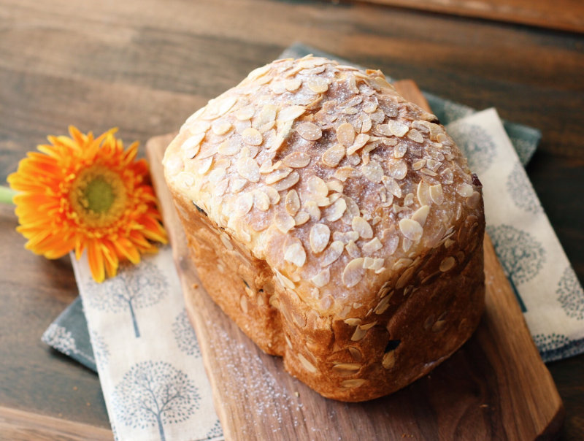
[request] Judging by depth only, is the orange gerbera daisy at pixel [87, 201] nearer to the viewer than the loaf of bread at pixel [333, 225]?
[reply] nope
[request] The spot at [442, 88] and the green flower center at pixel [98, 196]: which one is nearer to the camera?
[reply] the green flower center at pixel [98, 196]
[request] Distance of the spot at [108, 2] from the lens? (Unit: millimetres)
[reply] 743 mm
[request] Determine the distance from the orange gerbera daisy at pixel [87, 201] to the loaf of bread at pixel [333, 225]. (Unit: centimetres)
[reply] 18.8 cm
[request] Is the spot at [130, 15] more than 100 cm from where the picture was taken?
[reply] nope
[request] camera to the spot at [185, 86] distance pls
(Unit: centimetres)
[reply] 69.7 cm
